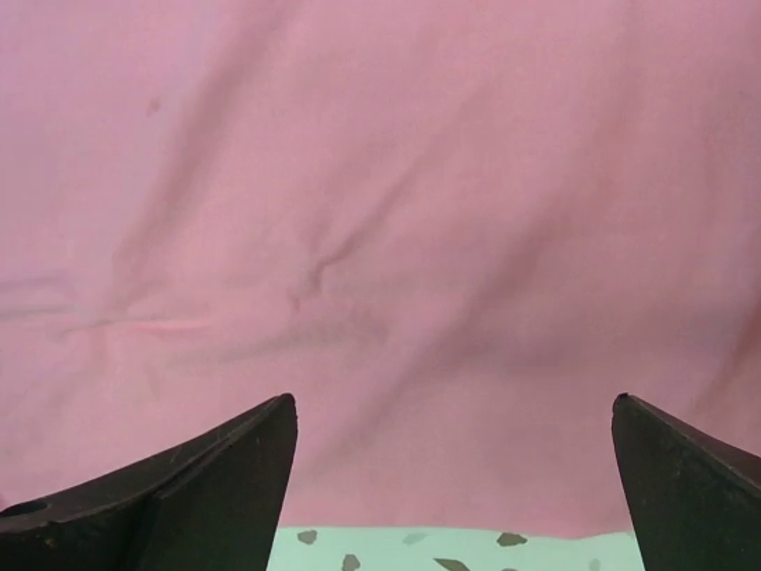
<question>Determine if the end effector, advanced 61 mm along its pointing direction, would still be short of the pink cloth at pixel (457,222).</question>
<answer>yes</answer>
<question>How far is the pink cloth displaced sideways from the gripper fingers? Measure in millimeters.</question>
<answer>right 1 mm</answer>
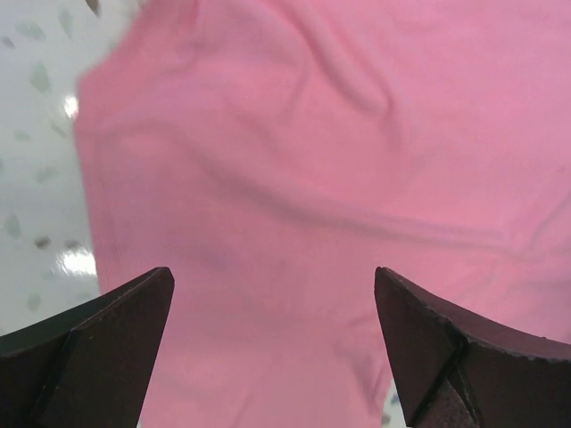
<question>Determine if the end effector, advanced 65 mm along its pointing direction, would still be short of the pink cloth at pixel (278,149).</question>
<answer>yes</answer>
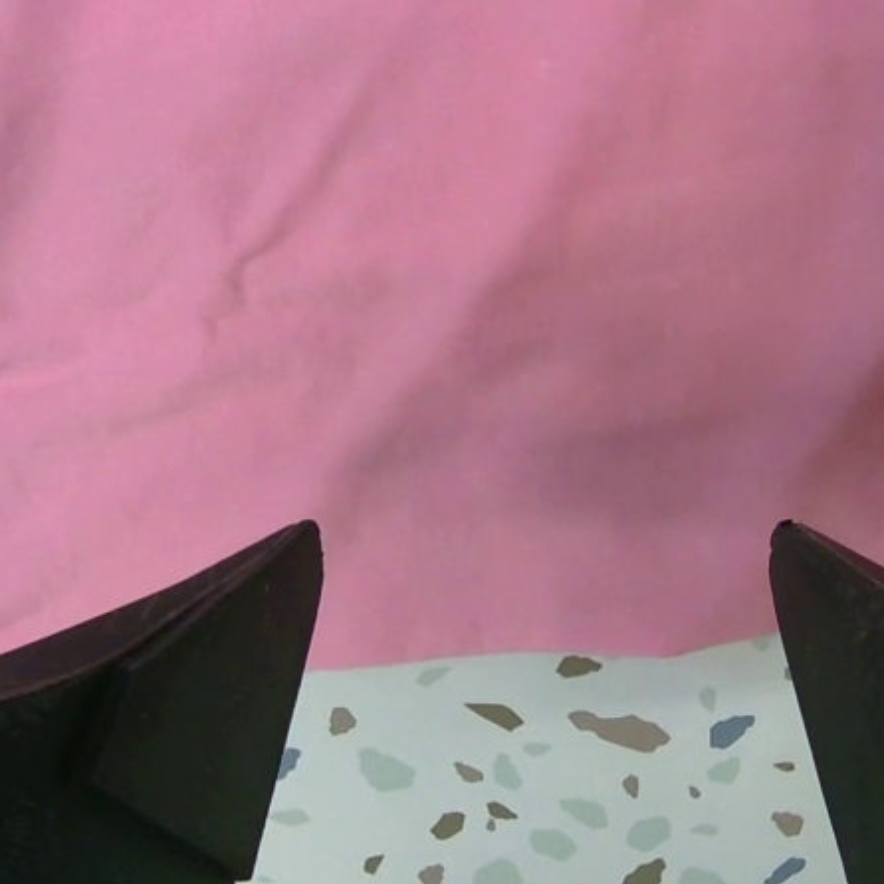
<question>Determine if the end effector, advanced 60 mm along its pointing direction, would still be short of the pink cloth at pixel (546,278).</question>
<answer>yes</answer>
